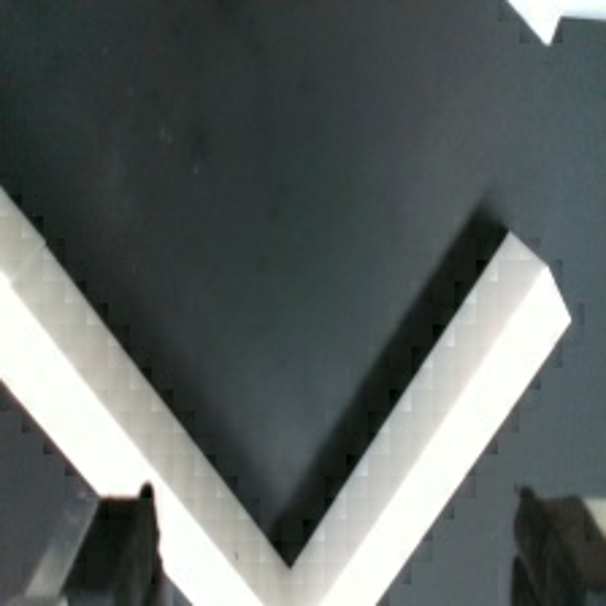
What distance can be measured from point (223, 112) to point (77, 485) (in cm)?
12.6

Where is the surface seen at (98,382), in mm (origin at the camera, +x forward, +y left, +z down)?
(176, 85, 20)

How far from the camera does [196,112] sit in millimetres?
181

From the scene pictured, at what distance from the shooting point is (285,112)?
0.608 ft

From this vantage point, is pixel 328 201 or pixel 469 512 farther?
pixel 469 512

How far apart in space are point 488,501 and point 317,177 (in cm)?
14.4

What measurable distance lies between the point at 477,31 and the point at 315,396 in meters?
0.120

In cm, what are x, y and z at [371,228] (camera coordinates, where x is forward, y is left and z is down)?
(20.1, -3.0, -1.8)

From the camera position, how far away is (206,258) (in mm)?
194

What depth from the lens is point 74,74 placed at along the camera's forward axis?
0.173 m

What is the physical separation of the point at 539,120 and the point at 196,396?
7.01 inches

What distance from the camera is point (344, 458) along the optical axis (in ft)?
0.734

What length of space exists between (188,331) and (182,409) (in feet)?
0.077

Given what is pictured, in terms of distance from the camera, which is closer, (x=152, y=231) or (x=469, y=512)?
(x=152, y=231)

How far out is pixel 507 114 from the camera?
0.647 feet

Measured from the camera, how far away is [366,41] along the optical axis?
7.23 inches

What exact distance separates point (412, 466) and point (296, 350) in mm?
62

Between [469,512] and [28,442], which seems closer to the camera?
[28,442]

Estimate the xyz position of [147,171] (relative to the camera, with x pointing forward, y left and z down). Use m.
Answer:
(0.184, 0.069, -0.031)

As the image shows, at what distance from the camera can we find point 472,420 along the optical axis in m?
0.194

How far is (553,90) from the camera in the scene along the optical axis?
0.649 ft
